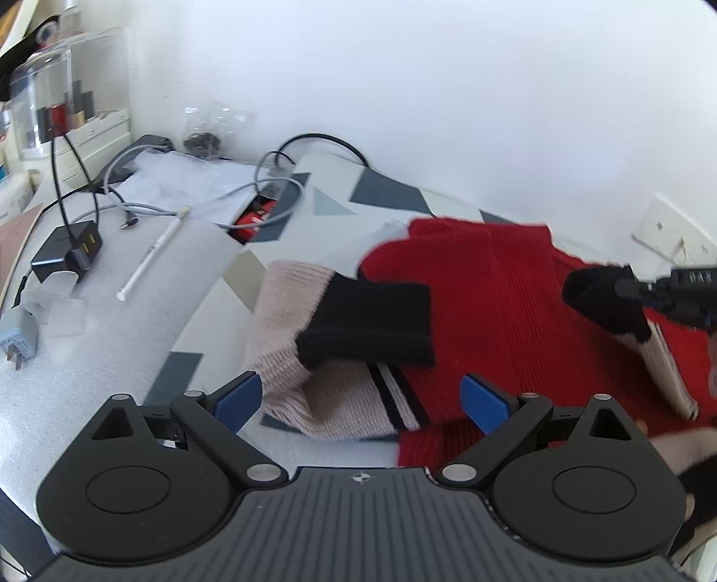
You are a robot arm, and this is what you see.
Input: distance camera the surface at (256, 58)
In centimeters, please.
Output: Approx. 35.9 centimeters
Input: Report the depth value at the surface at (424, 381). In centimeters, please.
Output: Approx. 21.4 centimeters
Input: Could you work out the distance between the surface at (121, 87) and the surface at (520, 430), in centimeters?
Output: Approx. 66.3 centimeters
